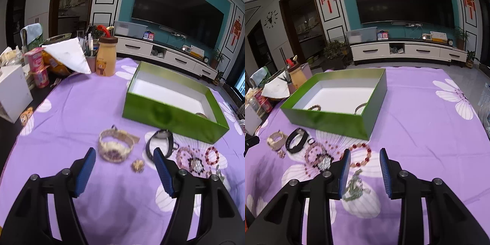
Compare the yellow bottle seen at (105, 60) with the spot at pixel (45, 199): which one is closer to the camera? spot at pixel (45, 199)
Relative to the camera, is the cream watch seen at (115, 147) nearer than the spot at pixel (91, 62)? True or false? True
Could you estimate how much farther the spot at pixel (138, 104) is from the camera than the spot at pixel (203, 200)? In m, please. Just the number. 0.178
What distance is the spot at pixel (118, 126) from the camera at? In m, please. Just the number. 0.251
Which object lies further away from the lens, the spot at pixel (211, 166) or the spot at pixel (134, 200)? spot at pixel (211, 166)
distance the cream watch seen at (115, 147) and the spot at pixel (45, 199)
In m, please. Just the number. 0.130
